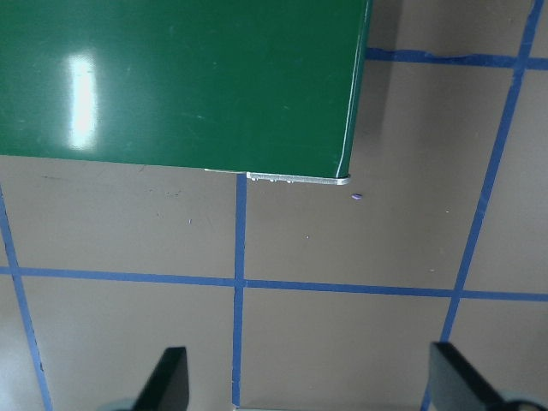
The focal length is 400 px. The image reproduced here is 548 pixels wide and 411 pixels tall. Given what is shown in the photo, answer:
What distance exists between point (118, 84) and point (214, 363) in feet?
1.12

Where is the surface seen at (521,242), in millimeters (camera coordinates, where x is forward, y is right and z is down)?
(407, 252, 39)

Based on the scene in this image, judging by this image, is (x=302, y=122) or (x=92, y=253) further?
(x=92, y=253)

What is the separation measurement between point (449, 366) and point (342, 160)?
0.19 meters

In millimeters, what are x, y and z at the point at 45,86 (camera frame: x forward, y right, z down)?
(283, -166, -85)

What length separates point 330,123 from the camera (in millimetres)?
291

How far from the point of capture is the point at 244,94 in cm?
28.4

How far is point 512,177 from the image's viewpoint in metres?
0.38

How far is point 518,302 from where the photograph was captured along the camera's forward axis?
43.6cm

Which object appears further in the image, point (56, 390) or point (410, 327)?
point (56, 390)

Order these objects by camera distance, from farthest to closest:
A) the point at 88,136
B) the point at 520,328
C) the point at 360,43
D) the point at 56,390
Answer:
the point at 56,390 > the point at 520,328 > the point at 88,136 > the point at 360,43

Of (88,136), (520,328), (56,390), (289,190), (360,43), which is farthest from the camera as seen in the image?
(56,390)

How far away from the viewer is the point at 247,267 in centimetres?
42.3

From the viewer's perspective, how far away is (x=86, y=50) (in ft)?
0.90

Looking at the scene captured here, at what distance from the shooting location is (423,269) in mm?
421

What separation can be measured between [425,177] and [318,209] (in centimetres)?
10.7

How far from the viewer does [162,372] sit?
0.12m

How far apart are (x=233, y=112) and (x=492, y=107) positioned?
0.23 m

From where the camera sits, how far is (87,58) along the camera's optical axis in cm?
27.7

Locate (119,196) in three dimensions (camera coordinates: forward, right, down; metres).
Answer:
(0.393, -0.157, -0.008)

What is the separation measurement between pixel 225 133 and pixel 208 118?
16mm

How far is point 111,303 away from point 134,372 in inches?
4.03

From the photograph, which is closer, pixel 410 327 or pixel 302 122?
pixel 302 122
